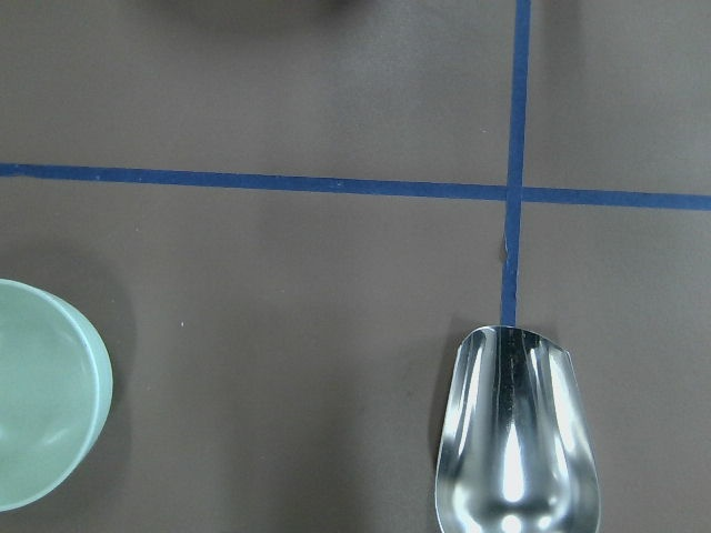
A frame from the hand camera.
Operator: What is the distance between the camera and pixel [246, 56]? Reply in plain English.
Robot: Roughly 36.1 centimeters.
Operator: Tell me the distance from the camera to pixel [481, 211]. Reply in plain English.
Robot: 35.0 centimeters or so.
Operator: Straight-line distance, pixel [262, 64] to pixel [676, 116]? Reply in plain English.
Robot: Estimated: 28.5 centimeters.
Operator: Can you measure pixel [246, 56] to pixel [481, 211]? Reply in plain English.
Robot: 19.7 centimeters or so.
Operator: What's the distance from my viewpoint to pixel [262, 64]? Reply in plain English.
Robot: The camera is 36.0 centimeters from pixel [262, 64].
Operator: How far does the camera sit from pixel [340, 121]? Reply in plain English.
Robot: Somewhere near 35.6 centimeters.
Operator: At what distance from the camera does pixel [652, 267] appear? Reply in plain English.
Robot: I'd say 34.3 centimeters.
Operator: How far does pixel [676, 116] lie from the point of view of this shot? Reply in plain English.
Robot: It's roughly 34.7 centimeters from the lens.
